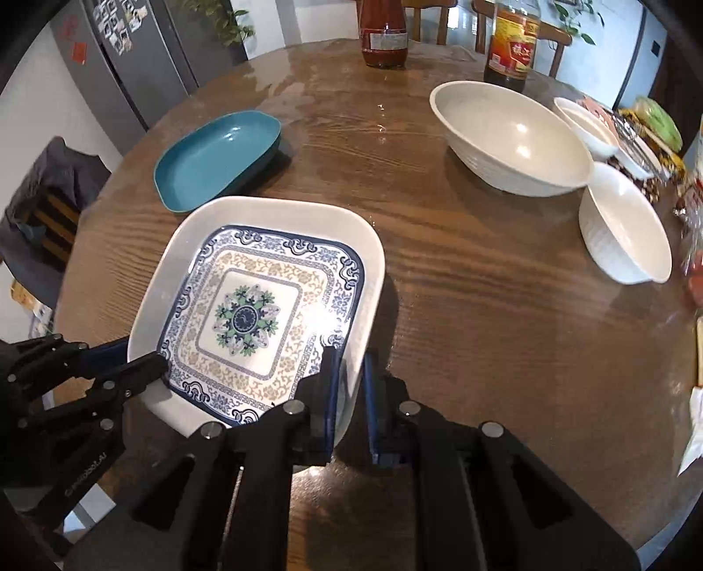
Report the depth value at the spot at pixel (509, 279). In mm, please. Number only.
159
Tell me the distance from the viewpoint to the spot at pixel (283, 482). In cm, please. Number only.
5.1
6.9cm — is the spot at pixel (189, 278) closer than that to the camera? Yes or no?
no
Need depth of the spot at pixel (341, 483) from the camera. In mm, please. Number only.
119
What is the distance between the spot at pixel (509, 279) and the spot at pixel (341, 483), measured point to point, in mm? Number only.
163
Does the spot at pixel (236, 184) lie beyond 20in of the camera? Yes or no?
no
